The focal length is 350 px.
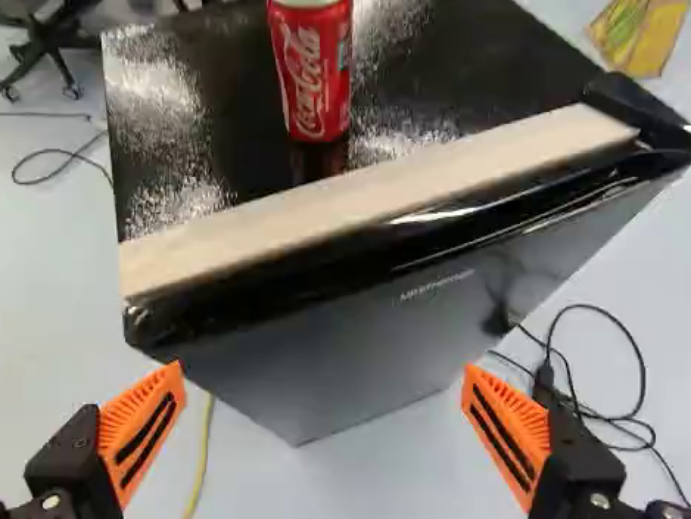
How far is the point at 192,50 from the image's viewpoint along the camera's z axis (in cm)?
41.4

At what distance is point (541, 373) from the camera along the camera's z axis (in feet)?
3.27

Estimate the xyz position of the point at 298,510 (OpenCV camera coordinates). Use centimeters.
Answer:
(-11.3, 61.1, 79.2)

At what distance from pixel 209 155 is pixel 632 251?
143.0 centimetres

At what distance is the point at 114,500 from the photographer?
0.354 feet

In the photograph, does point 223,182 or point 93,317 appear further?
point 93,317

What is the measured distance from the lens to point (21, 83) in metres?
1.82

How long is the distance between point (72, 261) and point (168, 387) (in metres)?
1.36

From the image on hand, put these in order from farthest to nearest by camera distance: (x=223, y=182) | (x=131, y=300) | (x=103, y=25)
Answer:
(x=103, y=25) → (x=223, y=182) → (x=131, y=300)

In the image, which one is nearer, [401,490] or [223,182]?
[223,182]

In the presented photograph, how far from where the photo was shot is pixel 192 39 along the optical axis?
428mm

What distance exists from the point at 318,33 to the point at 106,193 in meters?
1.46

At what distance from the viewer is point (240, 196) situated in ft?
0.96

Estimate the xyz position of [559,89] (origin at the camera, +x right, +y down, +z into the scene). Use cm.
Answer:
(19.8, -15.7, 35.8)

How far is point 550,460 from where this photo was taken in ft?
0.38

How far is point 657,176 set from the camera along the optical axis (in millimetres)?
325

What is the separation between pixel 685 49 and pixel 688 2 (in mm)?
449

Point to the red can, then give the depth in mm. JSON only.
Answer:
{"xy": [311, 62], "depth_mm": 265}
